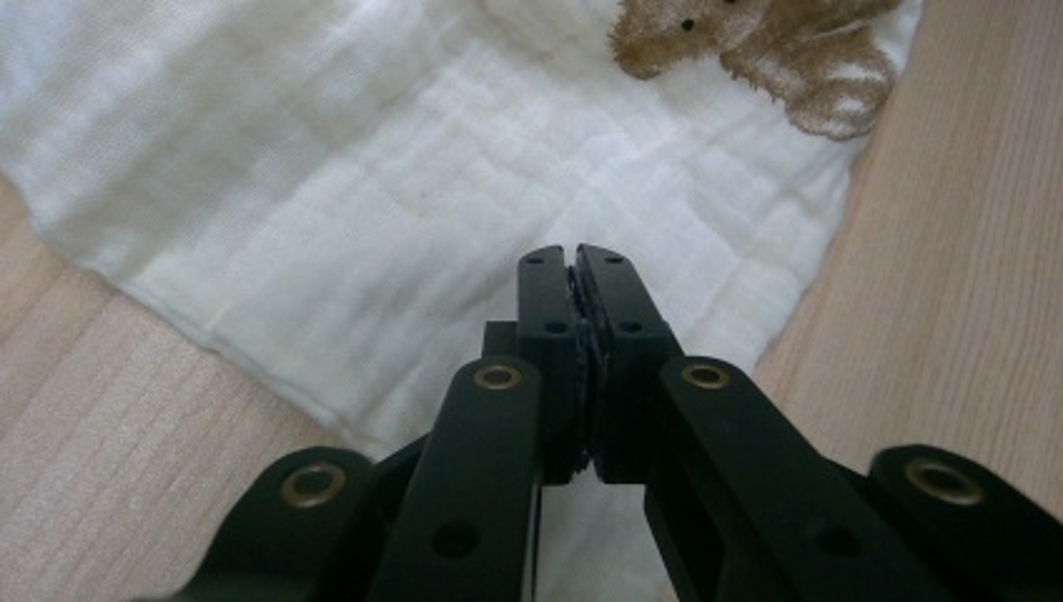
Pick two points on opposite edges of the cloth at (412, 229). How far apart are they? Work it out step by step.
Physical span ≈ 16.7 cm
Edges: (38, 229), (833, 229)
Apparent span = 833 - 38 = 795 px
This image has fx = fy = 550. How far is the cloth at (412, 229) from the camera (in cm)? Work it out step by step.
Distance from the camera = focal length · physical span / apparent span = 550 · 16.7 / 795 = 11.6 cm
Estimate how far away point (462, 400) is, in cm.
6.8
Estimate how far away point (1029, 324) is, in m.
0.133
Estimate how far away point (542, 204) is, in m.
0.119
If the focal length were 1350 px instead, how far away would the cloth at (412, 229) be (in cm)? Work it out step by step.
Distance from the camera = focal length · physical span / apparent span = 1350 · 16.7 / 795 = 28.4 cm
